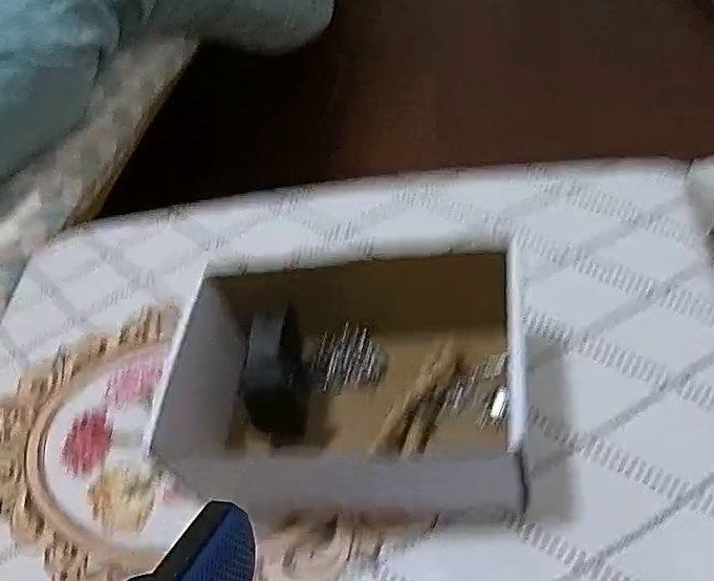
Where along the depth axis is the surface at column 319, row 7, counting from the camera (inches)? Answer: 54.7 in.
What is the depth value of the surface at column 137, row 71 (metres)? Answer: 0.835 m.
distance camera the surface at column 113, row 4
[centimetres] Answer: 74.7 cm.
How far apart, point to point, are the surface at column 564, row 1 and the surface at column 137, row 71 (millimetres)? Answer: 1281 mm.
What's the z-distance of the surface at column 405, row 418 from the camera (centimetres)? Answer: 33.8 cm.
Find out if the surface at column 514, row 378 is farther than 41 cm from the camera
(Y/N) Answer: N.
